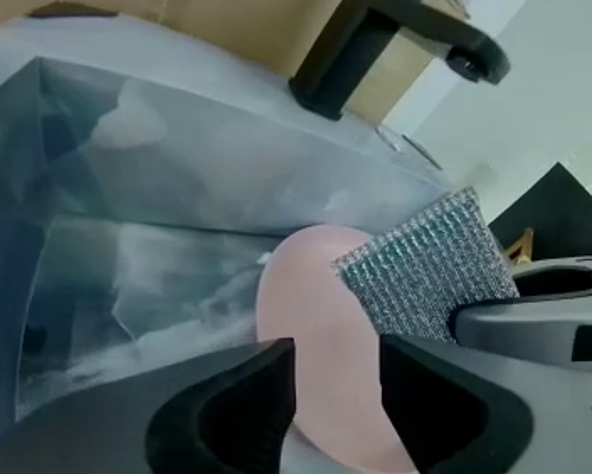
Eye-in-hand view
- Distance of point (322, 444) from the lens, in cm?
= 16.1
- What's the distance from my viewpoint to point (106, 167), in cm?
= 15.7
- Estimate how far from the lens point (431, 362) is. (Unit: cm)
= 6.2
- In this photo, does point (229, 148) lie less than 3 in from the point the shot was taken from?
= No
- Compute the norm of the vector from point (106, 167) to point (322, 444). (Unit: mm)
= 250
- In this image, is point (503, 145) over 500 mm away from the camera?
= Yes
